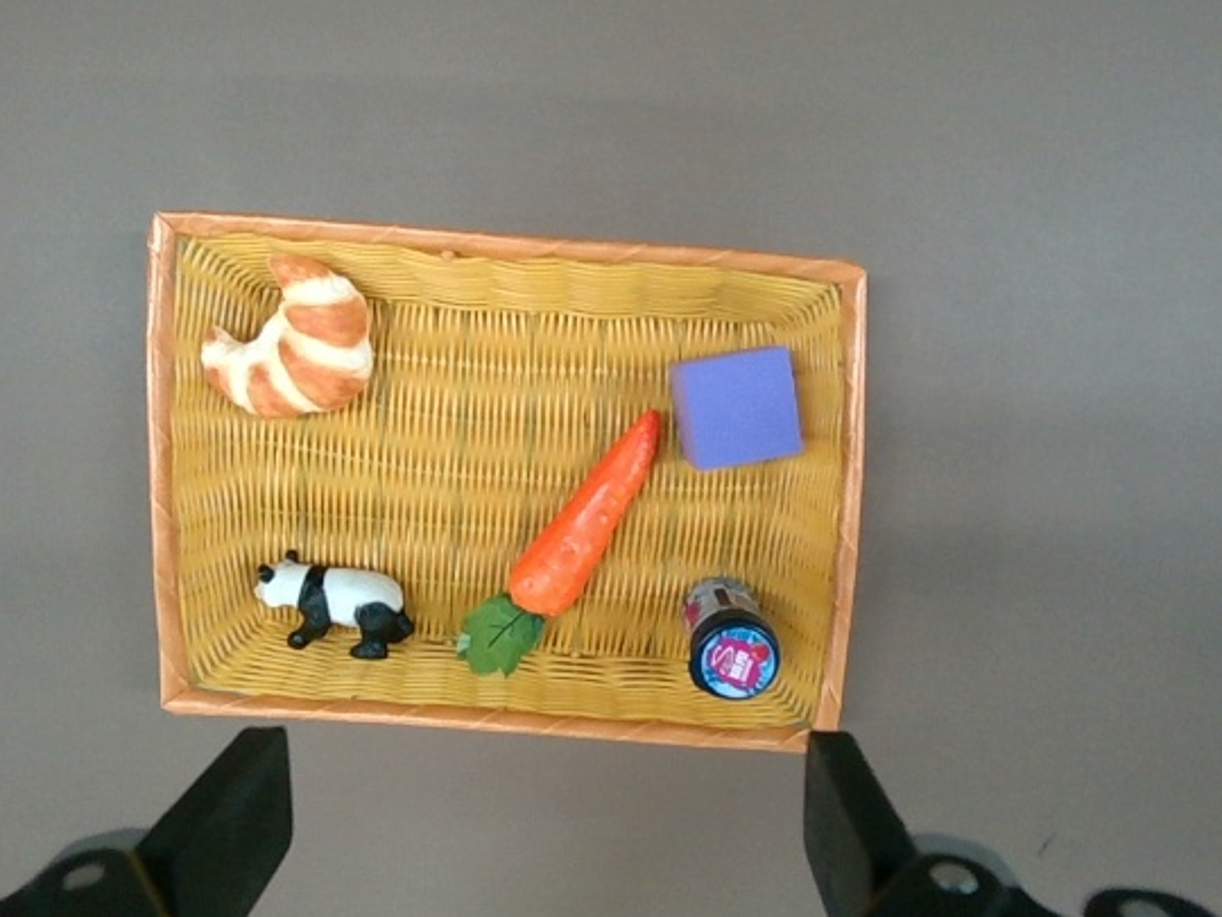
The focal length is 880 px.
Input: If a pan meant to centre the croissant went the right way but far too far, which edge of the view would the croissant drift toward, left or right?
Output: Right
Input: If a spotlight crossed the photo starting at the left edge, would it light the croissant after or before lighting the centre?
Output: Before
